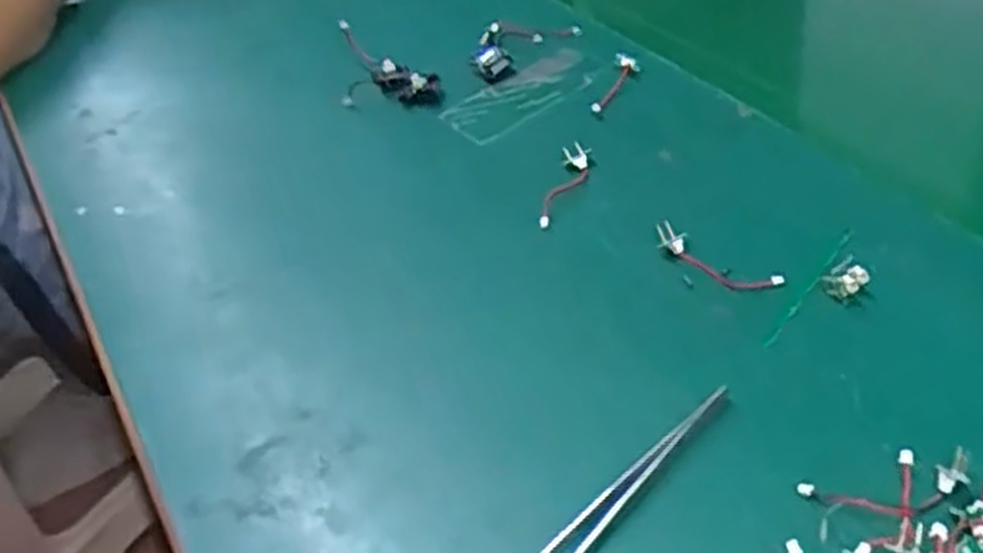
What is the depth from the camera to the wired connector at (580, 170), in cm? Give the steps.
Edges: (577, 142), (546, 230)
True size across the view ≈ 4.7 cm
Apparent size = √((577 − 546)² + (230 − 142)²) = 93 px
Focal length ≈ 920 px
Depth = focal length × true size ÷ apparent size = 920 × 4.7 ÷ 93 = 46.5 cm
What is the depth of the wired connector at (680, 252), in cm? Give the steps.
Edges: (655, 227), (781, 287)
True size across the view ≈ 6.3 cm
Apparent size = √((781 − 655)² + (287 − 227)²) = 140 px
Depth = focal length × true size ÷ apparent size = 920 × 6.3 ÷ 140 = 41.4 cm
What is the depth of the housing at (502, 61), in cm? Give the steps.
Edges: (483, 81), (575, 25)
True size across the view ≈ 6.9 cm
Apparent size = √((575 − 483)² + (81 − 25)²) = 108 px
Depth = focal length × true size ÷ apparent size = 920 × 6.9 ÷ 108 = 58.8 cm
